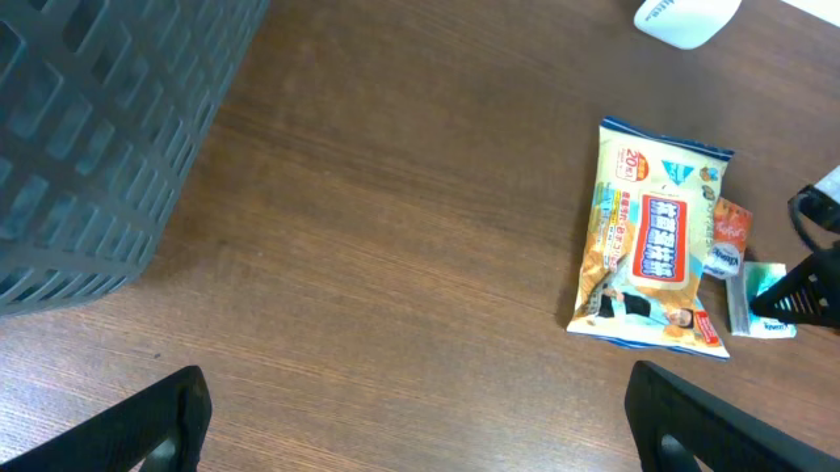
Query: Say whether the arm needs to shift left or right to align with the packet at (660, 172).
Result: Right
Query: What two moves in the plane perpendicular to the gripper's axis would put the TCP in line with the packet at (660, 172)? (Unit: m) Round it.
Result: Right 0.23 meters, down 0.05 meters
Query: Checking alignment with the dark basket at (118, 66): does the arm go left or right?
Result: Left
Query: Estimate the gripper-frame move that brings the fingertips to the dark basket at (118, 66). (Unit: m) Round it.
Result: Left 0.13 meters, up 0.06 meters, forward 0.13 meters
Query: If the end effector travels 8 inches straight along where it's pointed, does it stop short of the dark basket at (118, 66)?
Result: Nope
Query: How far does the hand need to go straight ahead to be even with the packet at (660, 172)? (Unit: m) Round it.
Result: 0.33 meters
